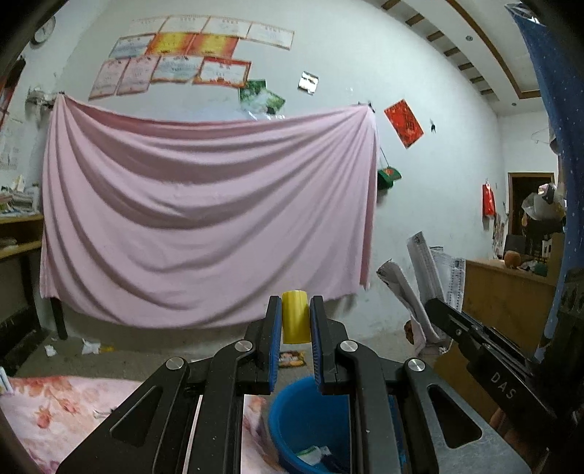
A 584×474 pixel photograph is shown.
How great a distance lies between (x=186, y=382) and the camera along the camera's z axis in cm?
6.0

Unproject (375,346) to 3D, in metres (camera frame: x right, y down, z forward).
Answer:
(0.544, 0.664, 1.302)

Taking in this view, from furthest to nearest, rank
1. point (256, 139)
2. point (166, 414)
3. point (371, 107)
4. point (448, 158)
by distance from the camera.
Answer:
point (448, 158)
point (371, 107)
point (256, 139)
point (166, 414)

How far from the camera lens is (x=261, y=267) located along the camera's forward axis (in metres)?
1.022

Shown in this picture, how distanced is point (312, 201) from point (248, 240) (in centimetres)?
36.7

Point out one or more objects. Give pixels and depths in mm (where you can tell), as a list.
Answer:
- colourful flat wrapper (292,359): 1123 mm
- blue plastic basin (310,419): 380 mm
- floral pink bedcover (55,412)
- crumpled white paper (89,346)
- small yellow cylinder (295,315): 110 mm

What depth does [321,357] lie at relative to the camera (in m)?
0.072

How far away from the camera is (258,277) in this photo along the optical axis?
101.3 centimetres

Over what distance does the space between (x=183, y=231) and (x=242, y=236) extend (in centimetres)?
27.0

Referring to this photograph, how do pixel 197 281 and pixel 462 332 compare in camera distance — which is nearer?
pixel 462 332

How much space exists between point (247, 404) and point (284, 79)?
1382 mm

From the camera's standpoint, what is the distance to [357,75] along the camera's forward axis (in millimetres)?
1145

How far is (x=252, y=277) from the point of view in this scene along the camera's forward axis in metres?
1.007

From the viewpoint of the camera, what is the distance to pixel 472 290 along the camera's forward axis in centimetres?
55.5

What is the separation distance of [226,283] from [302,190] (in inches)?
22.57

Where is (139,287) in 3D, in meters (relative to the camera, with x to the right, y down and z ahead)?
(-0.667, 0.183, 0.799)

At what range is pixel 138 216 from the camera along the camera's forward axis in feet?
2.655

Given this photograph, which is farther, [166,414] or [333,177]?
[333,177]
